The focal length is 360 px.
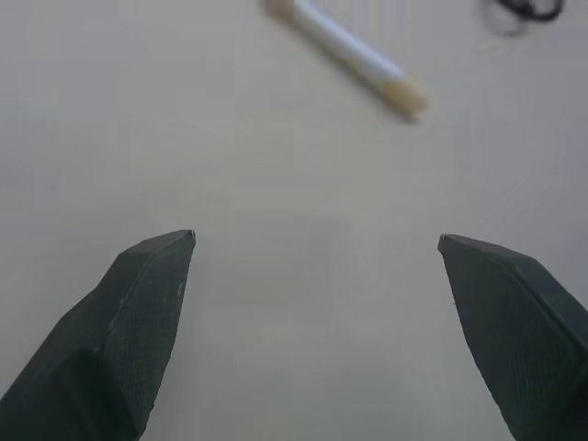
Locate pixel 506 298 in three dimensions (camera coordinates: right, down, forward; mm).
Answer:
(42, 15, 71)

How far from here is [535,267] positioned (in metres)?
0.071

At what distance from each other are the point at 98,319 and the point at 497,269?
76 mm

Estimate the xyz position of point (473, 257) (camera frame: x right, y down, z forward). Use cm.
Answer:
(4.2, 0.8, 8.5)

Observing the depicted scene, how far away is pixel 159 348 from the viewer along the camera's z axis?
7.5 centimetres

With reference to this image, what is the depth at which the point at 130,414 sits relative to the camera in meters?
0.063

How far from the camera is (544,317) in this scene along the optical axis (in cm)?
6.2

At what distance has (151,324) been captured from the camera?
0.071m

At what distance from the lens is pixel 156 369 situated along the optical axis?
0.073 m

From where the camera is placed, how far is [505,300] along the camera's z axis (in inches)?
2.78

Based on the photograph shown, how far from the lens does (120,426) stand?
2.43 inches

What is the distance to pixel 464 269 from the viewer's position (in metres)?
0.089

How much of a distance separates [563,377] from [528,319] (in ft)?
0.034

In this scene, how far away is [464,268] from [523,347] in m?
0.026

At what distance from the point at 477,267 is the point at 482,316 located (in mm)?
11

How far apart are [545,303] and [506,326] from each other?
0.010m

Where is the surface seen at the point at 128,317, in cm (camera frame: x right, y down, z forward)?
(-2.9, 1.7, 6.3)
